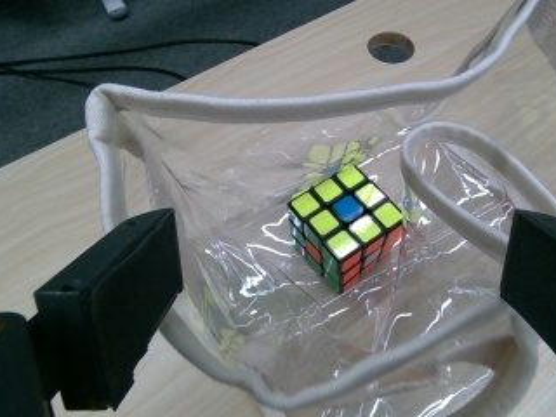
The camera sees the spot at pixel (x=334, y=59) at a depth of 15.6 in.
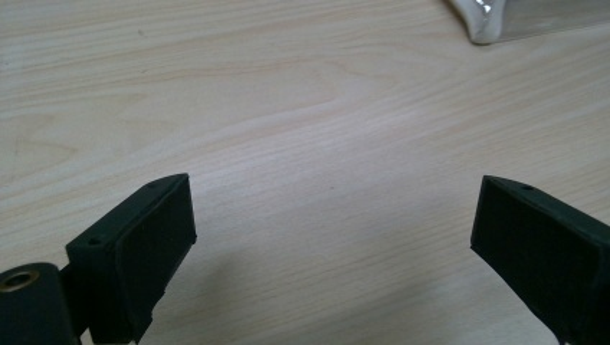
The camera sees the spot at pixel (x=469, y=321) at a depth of 4.0 in.
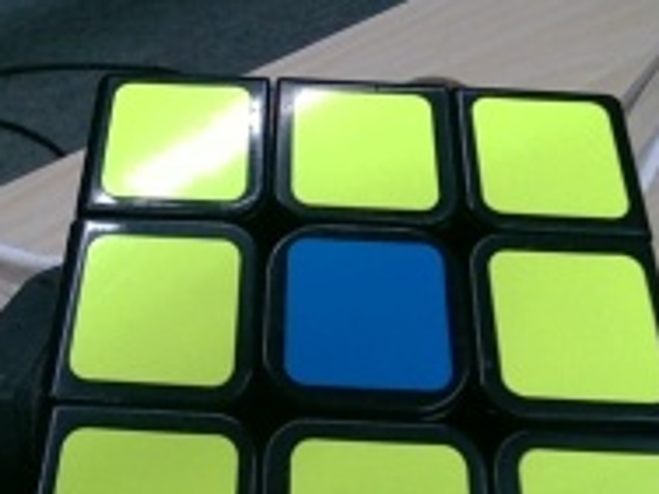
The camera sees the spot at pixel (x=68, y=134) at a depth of 53.4 in.
